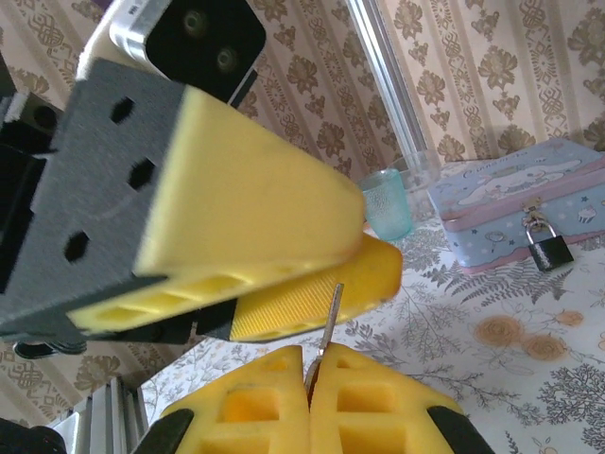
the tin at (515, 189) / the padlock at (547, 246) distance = 6.8 cm
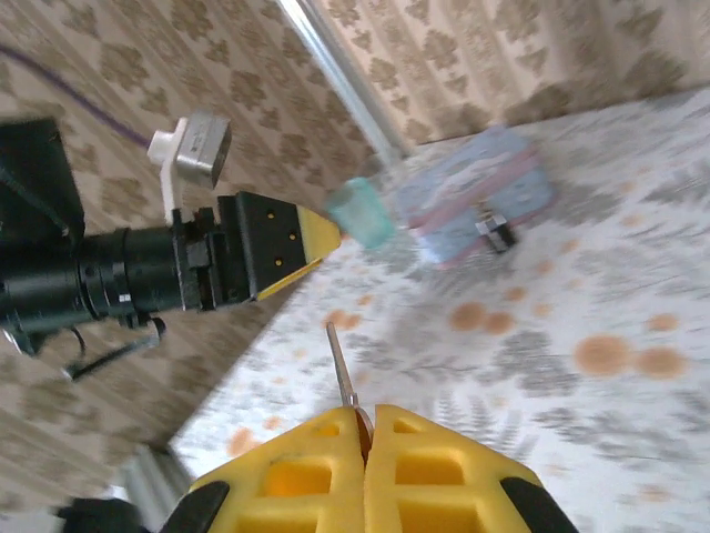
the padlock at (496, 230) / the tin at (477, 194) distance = 4.8 cm
